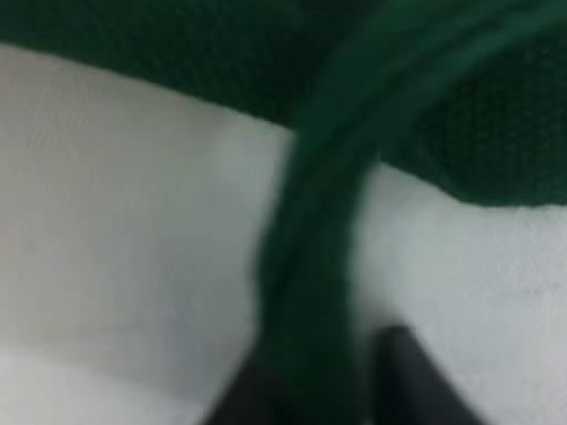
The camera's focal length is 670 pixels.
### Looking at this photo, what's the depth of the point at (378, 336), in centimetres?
It's roughly 11.8 cm from the lens.

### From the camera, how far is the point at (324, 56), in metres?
Maybe 0.103 m.

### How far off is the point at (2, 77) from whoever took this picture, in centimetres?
Its depth is about 11.4 cm.

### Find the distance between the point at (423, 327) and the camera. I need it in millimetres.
About 120 mm from the camera.

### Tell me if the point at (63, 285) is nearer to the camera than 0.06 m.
Nope

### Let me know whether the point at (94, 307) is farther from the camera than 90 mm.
Yep

